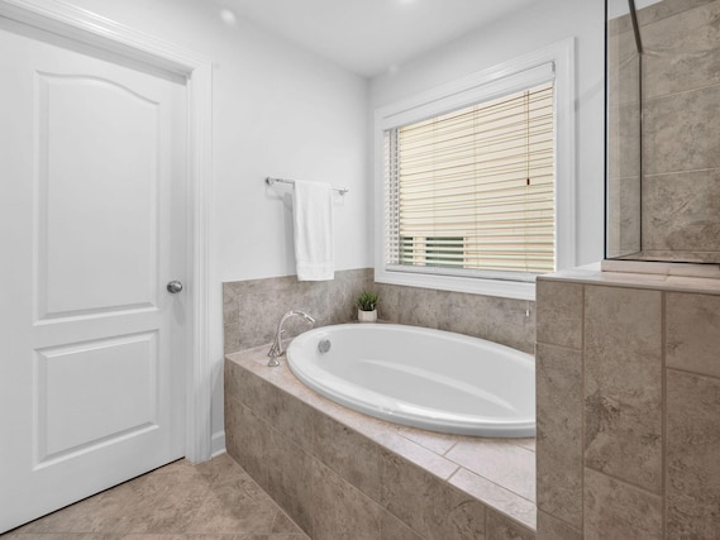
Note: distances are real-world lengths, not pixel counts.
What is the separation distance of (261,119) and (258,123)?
1.2 inches

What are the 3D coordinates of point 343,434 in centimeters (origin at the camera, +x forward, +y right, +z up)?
(119, -6, -55)

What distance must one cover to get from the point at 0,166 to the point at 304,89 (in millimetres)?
1588

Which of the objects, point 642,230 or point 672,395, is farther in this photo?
point 642,230

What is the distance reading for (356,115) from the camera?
2633mm

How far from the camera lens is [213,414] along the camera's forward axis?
1.91 metres

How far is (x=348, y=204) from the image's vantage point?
2.60 meters

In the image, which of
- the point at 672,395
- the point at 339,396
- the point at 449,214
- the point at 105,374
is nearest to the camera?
the point at 672,395

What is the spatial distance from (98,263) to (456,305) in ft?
6.30

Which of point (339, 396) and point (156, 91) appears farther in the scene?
point (156, 91)

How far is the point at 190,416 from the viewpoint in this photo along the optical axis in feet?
6.04

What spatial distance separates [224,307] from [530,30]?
7.18ft

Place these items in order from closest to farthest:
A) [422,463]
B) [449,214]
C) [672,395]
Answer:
[672,395]
[422,463]
[449,214]

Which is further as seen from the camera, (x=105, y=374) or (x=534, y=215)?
(x=534, y=215)

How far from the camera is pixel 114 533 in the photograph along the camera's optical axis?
1.38 metres

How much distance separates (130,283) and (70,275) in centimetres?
23

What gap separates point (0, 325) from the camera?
1.36 metres

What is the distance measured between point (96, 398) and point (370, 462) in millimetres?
1320

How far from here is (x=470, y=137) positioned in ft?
7.29

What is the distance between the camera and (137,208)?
1.68m

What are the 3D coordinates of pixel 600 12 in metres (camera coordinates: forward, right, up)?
(1.66, 1.11, 1.19)

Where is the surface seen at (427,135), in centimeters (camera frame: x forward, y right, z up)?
(246, 46, 93)

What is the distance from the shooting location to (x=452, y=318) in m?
2.26
